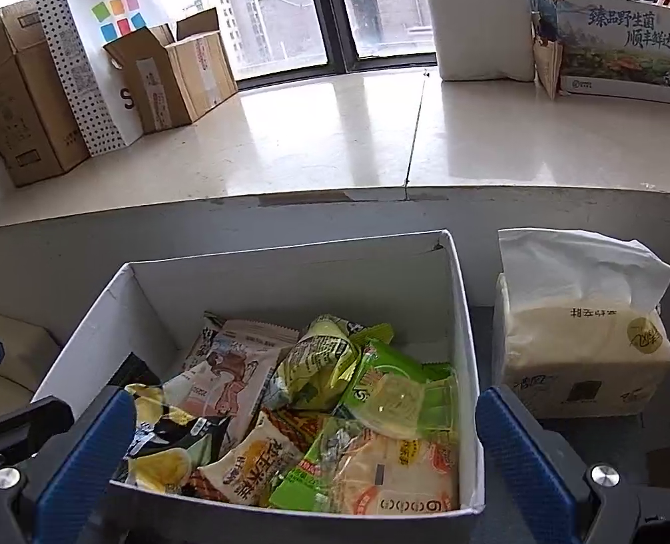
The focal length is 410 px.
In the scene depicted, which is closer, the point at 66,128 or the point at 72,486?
the point at 72,486

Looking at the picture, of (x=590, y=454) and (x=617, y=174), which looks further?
(x=617, y=174)

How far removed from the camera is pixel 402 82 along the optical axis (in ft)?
2.118

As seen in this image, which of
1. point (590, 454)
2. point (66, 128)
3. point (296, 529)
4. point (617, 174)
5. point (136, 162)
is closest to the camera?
point (296, 529)

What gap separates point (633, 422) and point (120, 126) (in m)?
0.885

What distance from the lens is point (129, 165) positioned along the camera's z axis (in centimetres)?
59.0

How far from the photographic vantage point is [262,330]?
0.334 metres

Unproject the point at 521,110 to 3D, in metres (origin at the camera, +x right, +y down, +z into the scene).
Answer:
(0.242, -0.205, 0.457)

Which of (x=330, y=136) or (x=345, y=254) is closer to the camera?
(x=345, y=254)

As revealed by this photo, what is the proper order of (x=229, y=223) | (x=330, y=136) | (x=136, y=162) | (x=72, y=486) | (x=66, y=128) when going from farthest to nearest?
(x=66, y=128) → (x=136, y=162) → (x=330, y=136) → (x=229, y=223) → (x=72, y=486)

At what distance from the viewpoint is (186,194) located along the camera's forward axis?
1.394ft

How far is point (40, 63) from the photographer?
1.863 ft

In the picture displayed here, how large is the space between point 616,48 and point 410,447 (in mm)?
595

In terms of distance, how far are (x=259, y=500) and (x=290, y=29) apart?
890 millimetres

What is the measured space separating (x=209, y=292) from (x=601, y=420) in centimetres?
35.6

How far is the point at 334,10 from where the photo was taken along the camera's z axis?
724 mm

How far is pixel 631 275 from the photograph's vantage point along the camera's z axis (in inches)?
8.59

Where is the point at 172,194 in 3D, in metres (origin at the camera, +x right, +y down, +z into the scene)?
(-0.186, -0.090, 0.438)

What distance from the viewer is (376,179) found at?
1.188 feet

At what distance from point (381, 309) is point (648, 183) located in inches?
10.86

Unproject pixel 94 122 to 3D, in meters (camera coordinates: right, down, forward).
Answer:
(-0.473, -0.301, 0.673)

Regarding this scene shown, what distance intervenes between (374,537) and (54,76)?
35.03 inches

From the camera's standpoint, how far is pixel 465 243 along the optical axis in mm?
358
